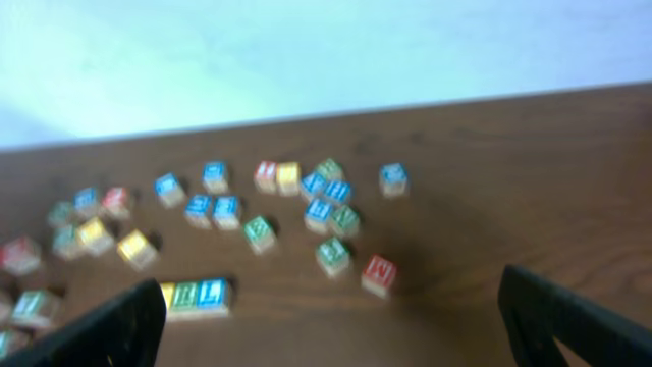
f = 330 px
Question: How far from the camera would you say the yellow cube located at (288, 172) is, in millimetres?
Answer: 484 millimeters

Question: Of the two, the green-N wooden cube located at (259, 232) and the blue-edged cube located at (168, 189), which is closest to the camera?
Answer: The green-N wooden cube

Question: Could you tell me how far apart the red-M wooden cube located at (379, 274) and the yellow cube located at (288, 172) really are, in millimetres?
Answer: 198 millimeters

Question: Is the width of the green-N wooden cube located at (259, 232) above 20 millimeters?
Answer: Yes

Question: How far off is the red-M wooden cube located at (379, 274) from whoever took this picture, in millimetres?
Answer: 371 millimeters

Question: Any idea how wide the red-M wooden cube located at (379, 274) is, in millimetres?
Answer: 33 millimeters

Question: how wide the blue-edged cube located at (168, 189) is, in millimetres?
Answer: 35 millimeters

